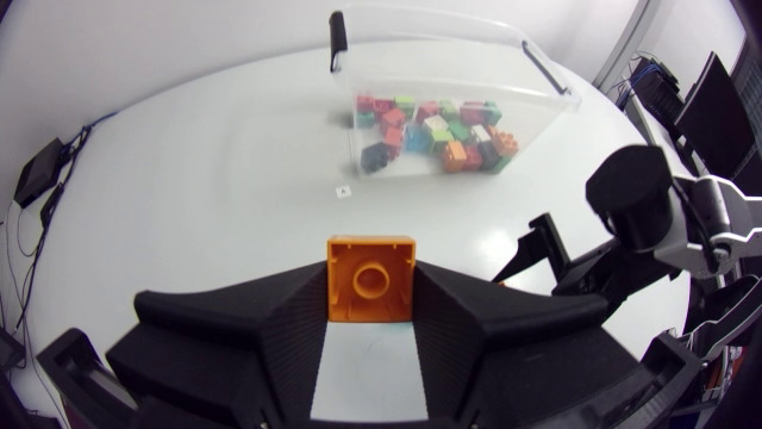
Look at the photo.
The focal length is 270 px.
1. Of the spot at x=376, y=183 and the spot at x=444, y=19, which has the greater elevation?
The spot at x=444, y=19.
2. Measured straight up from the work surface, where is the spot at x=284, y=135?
Around 0.0 centimeters.
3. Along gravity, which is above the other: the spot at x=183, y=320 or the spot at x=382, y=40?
The spot at x=183, y=320.
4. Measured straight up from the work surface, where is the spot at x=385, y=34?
Around 13.6 centimeters.
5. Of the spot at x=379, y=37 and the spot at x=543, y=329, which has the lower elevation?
The spot at x=379, y=37.
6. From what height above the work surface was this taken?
Around 29.6 centimeters.
